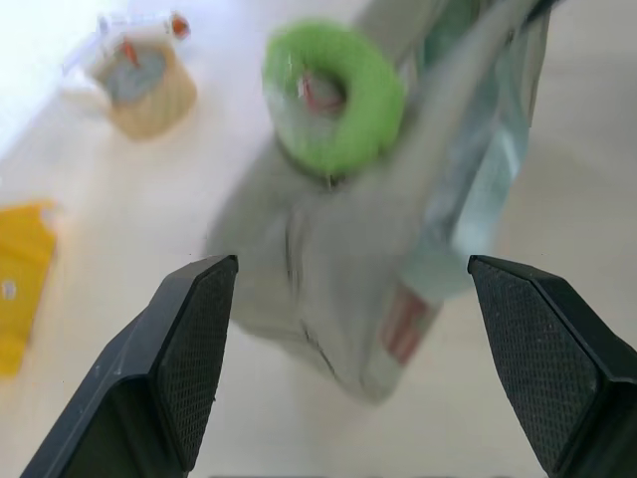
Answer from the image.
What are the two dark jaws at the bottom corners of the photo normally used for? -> Gripping and holding objects
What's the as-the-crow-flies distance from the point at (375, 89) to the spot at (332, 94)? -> ~2.1 centimeters
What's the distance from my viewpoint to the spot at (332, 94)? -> ~16.7 centimeters
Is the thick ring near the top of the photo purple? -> Green
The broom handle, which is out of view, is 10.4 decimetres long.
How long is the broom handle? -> 10.4 decimetres
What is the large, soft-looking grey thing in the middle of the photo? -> It looks like a piece of grey fabric or a fabric item, but it's too blurry to say exactly what.
